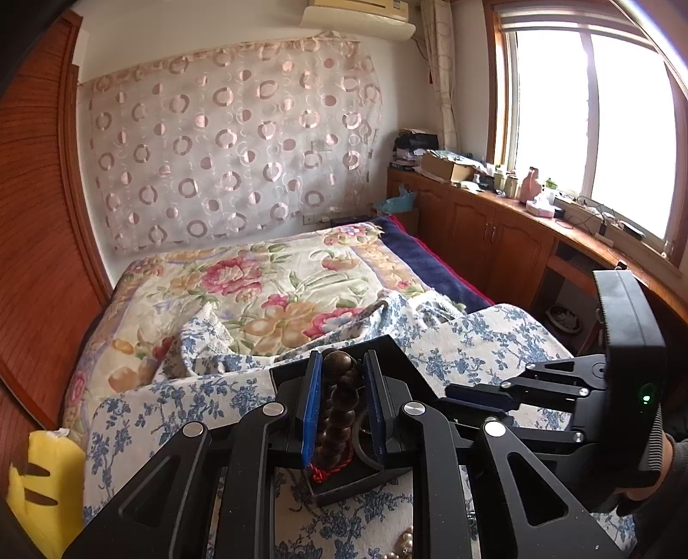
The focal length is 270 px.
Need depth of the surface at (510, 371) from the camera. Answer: 0.287 metres
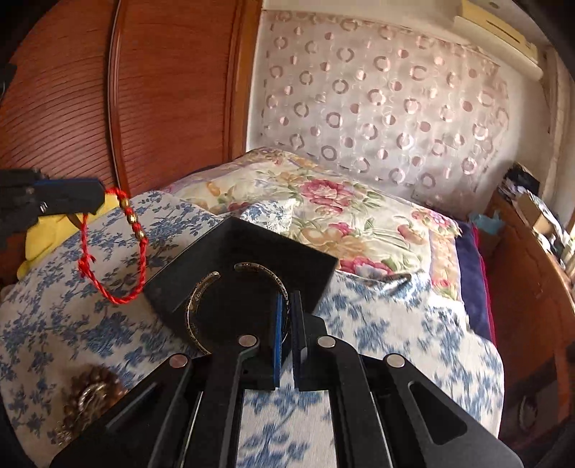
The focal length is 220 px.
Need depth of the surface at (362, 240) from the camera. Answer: 0.803 metres
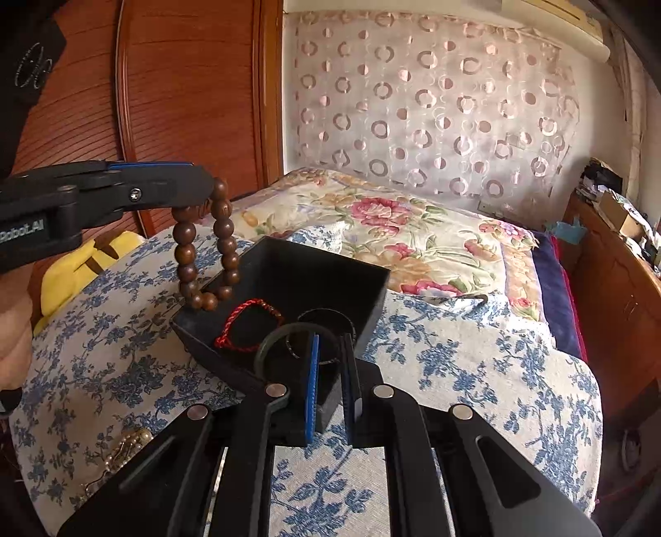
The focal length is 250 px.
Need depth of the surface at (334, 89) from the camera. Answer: 1.622 metres
